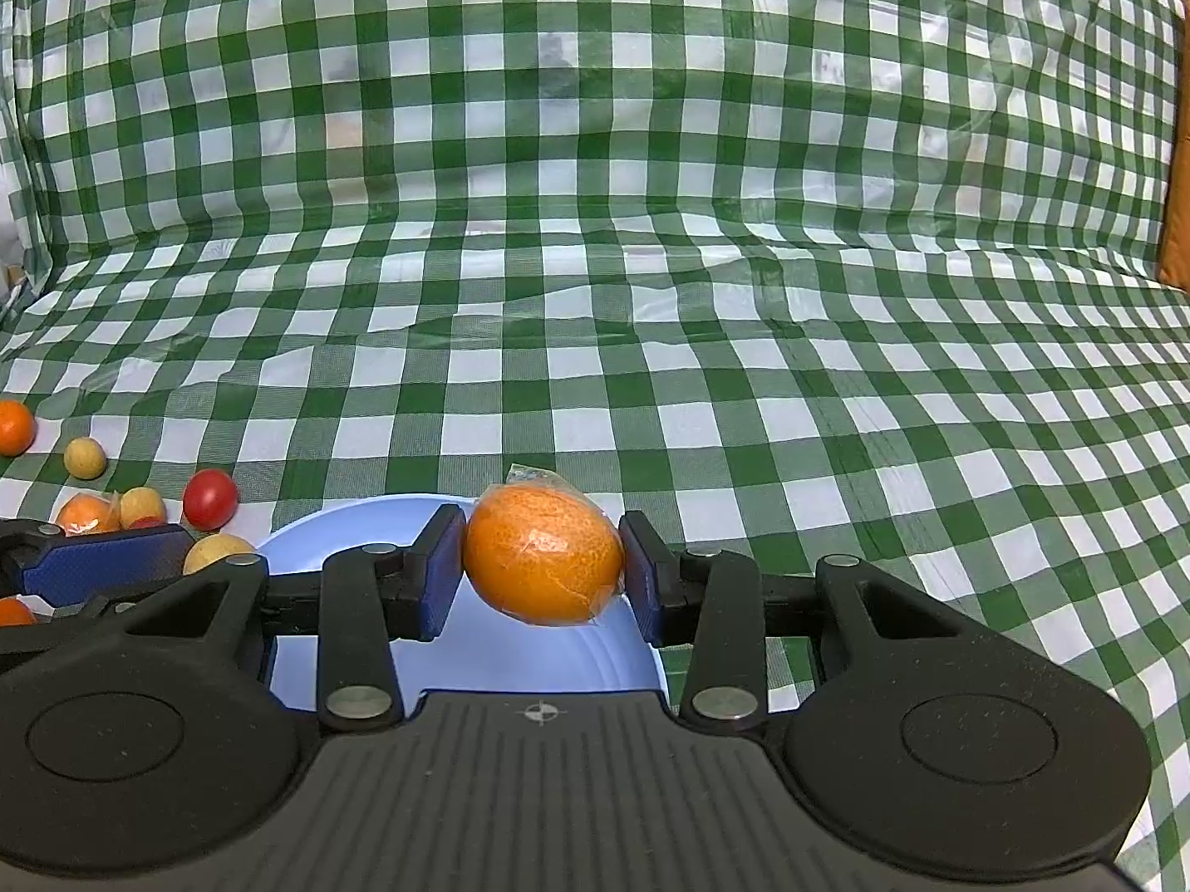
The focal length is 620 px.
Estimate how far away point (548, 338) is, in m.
0.409
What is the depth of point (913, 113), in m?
0.483
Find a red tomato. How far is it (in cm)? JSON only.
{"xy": [208, 496], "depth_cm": 29.1}
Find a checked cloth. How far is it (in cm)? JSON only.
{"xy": [725, 173], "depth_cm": 53.0}
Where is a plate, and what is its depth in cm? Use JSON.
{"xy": [486, 649], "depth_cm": 24.6}
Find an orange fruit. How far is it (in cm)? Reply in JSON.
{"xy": [541, 556], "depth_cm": 12.4}
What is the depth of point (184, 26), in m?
0.415
